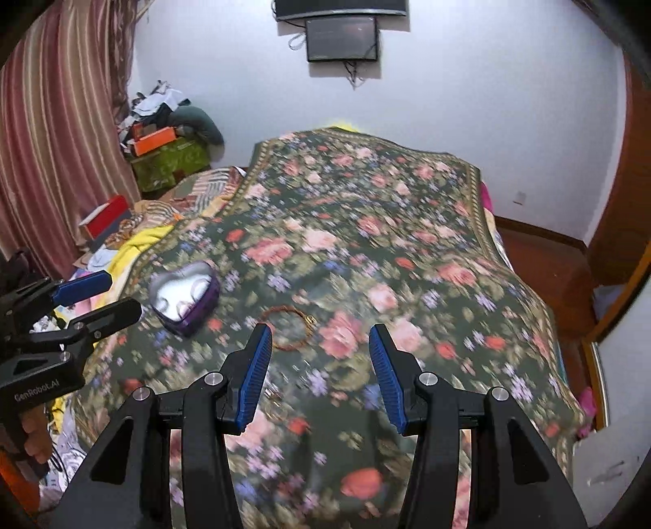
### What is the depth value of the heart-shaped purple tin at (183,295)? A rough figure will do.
Roughly 29 cm

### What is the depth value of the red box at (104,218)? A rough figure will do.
Roughly 88 cm

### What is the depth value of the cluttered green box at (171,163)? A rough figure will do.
Roughly 133 cm

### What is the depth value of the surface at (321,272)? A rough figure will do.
Roughly 32 cm

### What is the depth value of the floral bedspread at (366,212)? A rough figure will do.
Roughly 49 cm

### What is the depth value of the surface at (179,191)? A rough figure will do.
Roughly 107 cm

